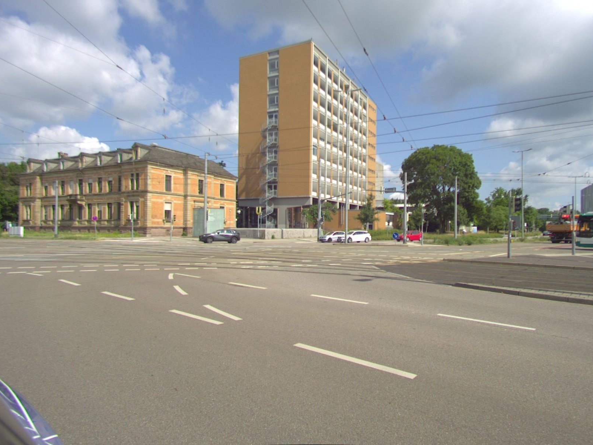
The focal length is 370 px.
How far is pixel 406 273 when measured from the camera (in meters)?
13.2

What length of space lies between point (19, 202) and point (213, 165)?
43878mm

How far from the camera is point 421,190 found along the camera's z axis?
7713cm

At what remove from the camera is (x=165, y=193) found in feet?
189

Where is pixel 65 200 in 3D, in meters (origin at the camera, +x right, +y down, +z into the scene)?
(-40.29, -3.75, 66.45)

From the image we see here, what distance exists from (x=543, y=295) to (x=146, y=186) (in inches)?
2150

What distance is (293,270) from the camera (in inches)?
552

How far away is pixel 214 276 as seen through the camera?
11797 mm

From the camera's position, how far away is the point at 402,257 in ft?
66.5

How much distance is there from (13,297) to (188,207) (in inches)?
2123

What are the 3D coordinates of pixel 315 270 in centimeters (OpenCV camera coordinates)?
(72, 177, 1398)

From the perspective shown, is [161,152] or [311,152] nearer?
[161,152]

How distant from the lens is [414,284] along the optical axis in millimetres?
10295

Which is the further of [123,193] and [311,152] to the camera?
[311,152]

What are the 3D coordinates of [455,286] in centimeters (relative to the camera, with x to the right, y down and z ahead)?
(443, 172, 1013)

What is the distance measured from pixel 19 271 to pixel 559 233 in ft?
158

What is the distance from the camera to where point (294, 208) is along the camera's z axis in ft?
247

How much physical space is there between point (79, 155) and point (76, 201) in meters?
8.01

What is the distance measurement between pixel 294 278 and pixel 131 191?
52211mm

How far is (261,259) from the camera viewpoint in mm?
19210

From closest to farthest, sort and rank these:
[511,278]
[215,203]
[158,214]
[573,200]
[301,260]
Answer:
[511,278], [301,260], [573,200], [158,214], [215,203]

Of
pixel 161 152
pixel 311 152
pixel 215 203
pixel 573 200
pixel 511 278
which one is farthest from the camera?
pixel 311 152
